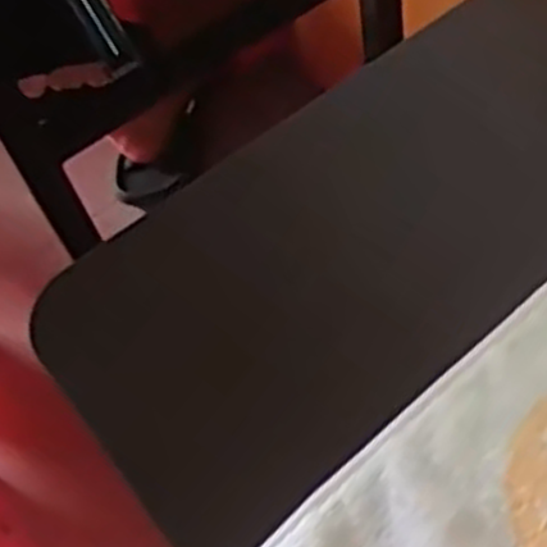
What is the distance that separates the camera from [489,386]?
405 mm

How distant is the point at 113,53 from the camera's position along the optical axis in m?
0.808

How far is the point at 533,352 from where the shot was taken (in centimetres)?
40.9

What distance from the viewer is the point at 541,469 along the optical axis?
387mm

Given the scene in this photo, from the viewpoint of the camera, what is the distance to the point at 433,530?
37.8 centimetres

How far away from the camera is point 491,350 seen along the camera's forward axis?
1.350 feet
